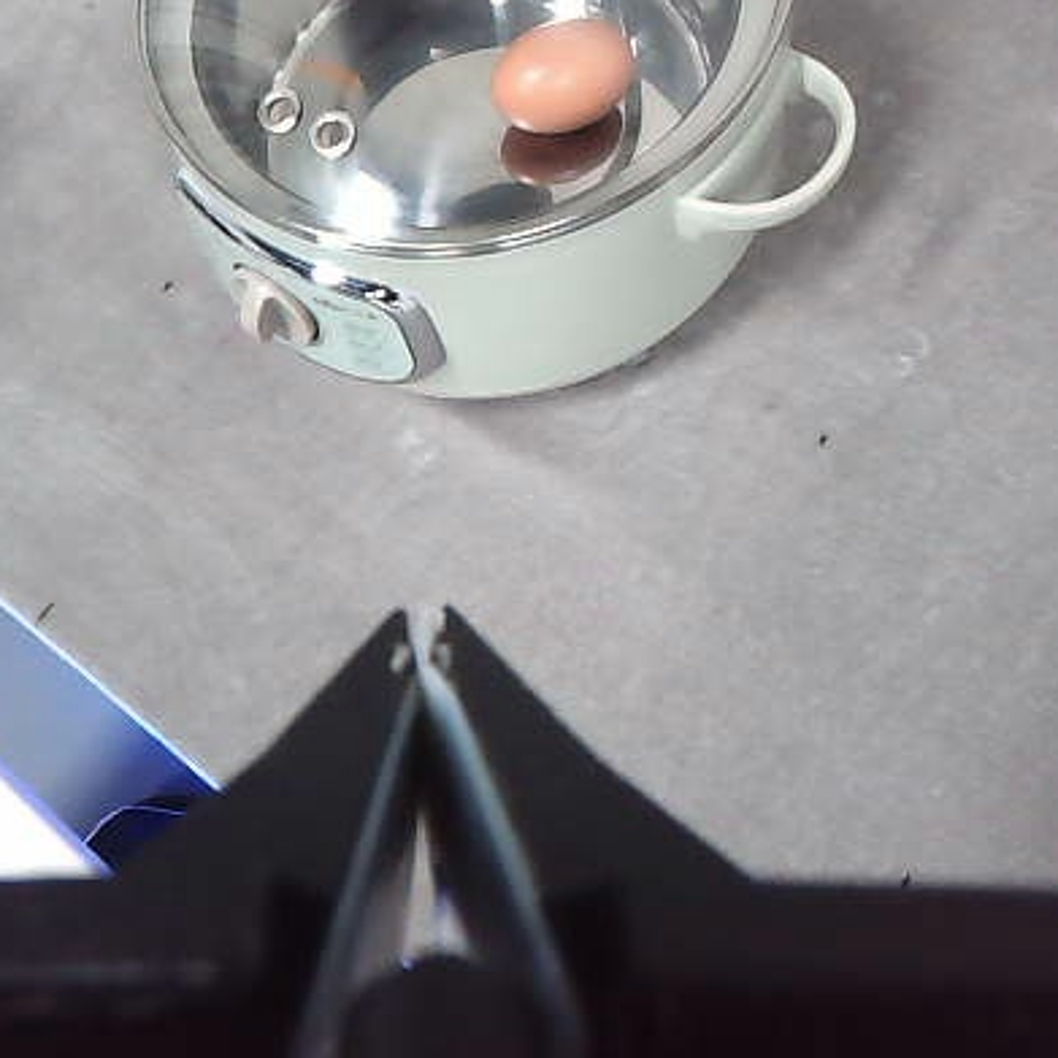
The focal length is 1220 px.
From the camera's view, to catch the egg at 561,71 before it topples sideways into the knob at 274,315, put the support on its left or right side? left
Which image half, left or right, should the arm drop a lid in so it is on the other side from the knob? right
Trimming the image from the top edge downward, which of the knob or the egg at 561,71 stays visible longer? the knob
